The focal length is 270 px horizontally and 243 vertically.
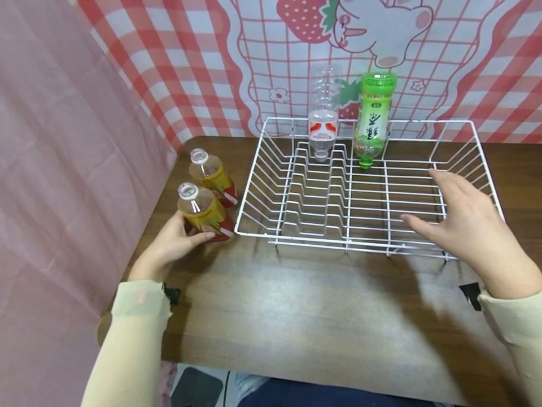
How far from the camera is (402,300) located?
0.486m

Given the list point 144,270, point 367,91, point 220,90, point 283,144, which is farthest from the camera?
point 283,144

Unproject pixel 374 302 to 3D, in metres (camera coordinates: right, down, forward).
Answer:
(0.190, 0.200, 0.491)

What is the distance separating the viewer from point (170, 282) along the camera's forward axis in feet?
1.880

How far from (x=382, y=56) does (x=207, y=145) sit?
1.642 ft

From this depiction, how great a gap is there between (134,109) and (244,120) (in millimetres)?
252

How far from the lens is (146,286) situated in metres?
0.439

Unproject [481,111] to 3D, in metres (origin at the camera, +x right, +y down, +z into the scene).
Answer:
(0.466, -0.225, 0.576)

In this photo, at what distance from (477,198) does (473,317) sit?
27.7cm

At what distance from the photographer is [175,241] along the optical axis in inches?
18.90

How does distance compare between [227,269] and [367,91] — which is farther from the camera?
[227,269]

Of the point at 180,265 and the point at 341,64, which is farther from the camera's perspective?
the point at 180,265

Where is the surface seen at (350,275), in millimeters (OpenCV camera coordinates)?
(155, 154, 524)

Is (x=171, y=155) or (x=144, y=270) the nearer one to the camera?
(x=144, y=270)

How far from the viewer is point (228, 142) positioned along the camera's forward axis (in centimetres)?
79.0

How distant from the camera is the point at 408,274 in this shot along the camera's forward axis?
1.671 feet

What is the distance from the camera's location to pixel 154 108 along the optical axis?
64.8cm

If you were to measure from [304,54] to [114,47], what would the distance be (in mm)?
343

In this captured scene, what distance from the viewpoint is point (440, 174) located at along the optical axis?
14.62 inches

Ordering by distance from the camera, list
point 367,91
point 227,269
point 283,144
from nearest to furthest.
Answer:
1. point 367,91
2. point 227,269
3. point 283,144

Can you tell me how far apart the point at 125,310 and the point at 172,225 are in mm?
161

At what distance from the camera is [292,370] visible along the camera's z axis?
45.6 cm

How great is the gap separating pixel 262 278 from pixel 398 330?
0.866ft
